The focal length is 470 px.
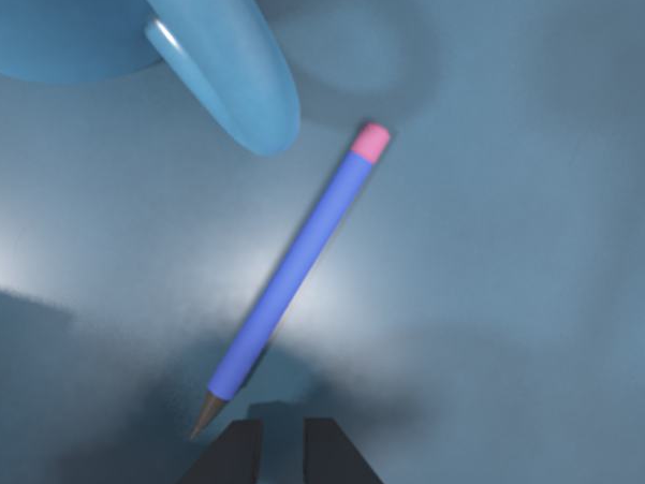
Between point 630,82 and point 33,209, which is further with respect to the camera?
point 630,82

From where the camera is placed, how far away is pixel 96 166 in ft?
0.38

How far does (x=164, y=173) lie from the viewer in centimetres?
11.8

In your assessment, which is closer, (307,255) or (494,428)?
(307,255)

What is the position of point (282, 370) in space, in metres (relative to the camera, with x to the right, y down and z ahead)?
(-0.011, 0.035, 0.128)

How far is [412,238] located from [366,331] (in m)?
0.03

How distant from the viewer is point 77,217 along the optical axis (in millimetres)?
115

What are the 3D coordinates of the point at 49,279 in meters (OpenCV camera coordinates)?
(-0.068, 0.009, 0.116)

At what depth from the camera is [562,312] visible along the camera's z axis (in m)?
0.14

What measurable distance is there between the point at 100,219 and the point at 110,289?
0.02 metres

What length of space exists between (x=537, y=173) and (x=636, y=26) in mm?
52

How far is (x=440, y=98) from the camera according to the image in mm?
128

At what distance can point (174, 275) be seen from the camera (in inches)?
4.75

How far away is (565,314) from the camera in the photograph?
0.14m

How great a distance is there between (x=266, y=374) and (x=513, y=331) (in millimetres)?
73

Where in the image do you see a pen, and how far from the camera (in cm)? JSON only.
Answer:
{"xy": [292, 270], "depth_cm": 11.8}

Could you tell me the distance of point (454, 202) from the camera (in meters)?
0.13
